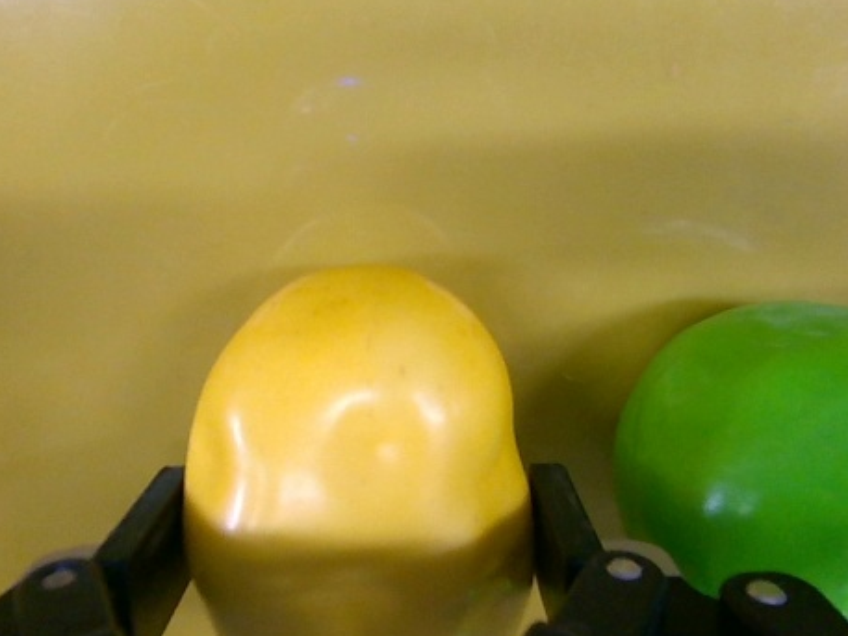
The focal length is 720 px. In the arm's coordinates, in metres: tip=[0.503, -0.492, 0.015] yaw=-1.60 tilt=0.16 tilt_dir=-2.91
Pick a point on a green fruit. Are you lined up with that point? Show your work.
Green fruit: pixel (809, 440)
Spot straight below the gripper: (365, 524)
Error right in the picture: about 0.080 m
Error up in the picture: about 0.036 m
Picture right, in the arm's axes = (cos(yaw), sin(yaw)) = (cos(-1.60), sin(-1.60)) = (-0.029, -1.000)
Picture up, in the arm's axes = (-sin(yaw), cos(yaw)) = (1.000, -0.029)
Move = error right * picture right + error up * picture up = 0.080 * (-0.029, -1.000) + 0.036 * (1.000, -0.029) = (0.034, -0.081) m
New position = tip + move = (0.503, -0.492) + (0.034, -0.081) = (0.537, -0.573) m
Distance to move = sqrt(0.034^2 + (-0.081)^2) = 0.088 m
Lined up (within 0.02 m)? 0.088 >= 0.02, so no
